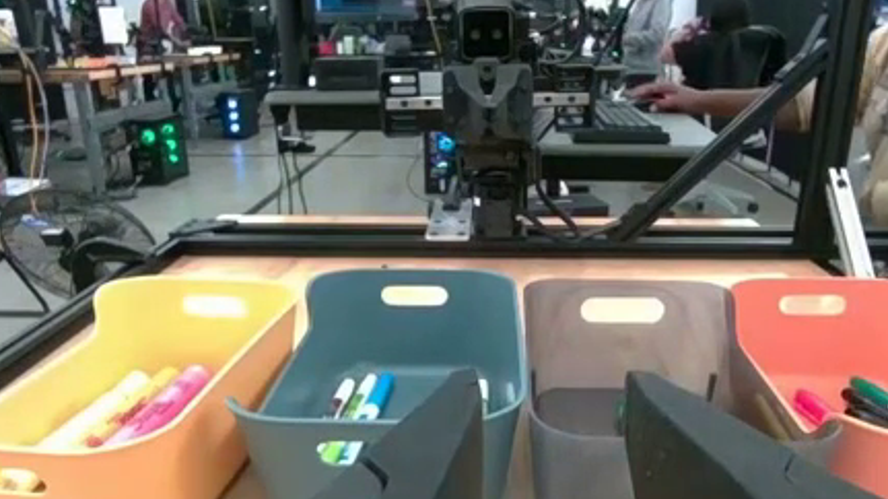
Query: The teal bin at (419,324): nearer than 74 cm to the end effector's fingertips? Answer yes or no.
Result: Yes.
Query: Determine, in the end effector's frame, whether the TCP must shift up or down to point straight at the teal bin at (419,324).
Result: Down.
